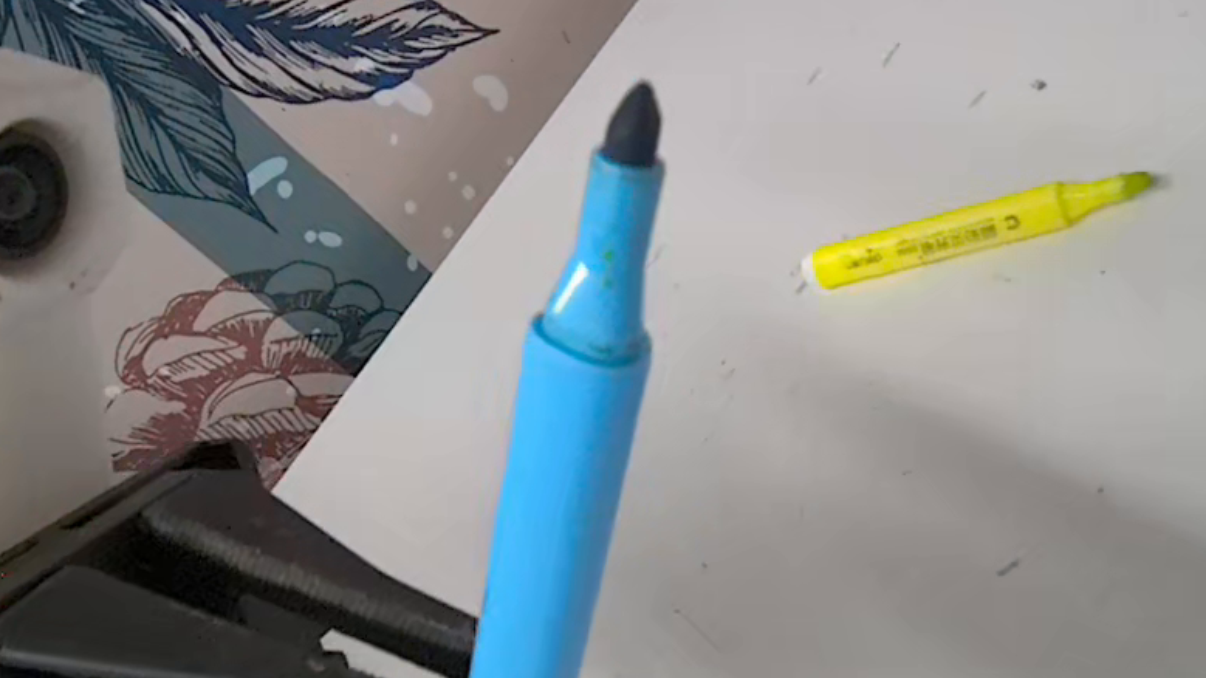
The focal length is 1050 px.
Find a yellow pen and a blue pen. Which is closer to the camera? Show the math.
Yellow pen: at (1051, 206), depth ~ 35.4 cm
Blue pen: at (587, 355), depth ~ 11.6 cm
Depths: 11.6 < 35.4
Closer to the camera: blue pen
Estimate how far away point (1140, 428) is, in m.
0.306
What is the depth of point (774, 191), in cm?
47.2
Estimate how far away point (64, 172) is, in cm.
15.9
